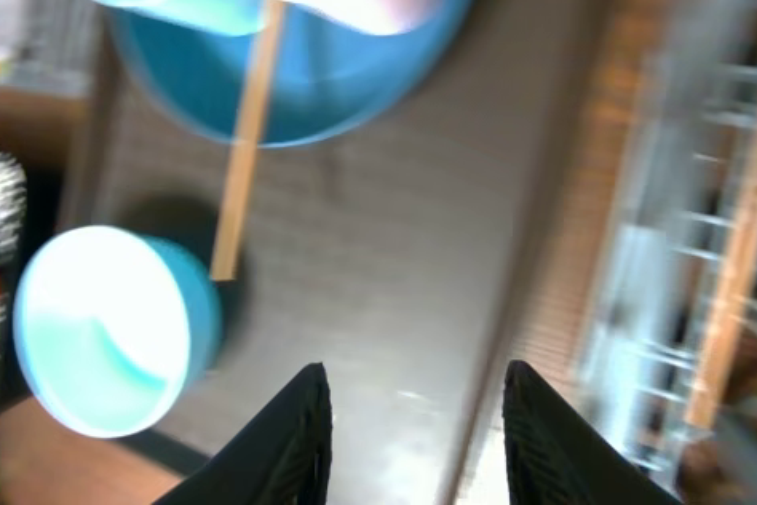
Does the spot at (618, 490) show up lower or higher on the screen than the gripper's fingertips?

lower

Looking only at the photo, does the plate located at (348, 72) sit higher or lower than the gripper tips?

higher

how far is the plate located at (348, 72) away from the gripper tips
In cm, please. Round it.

roughly 23 centimeters

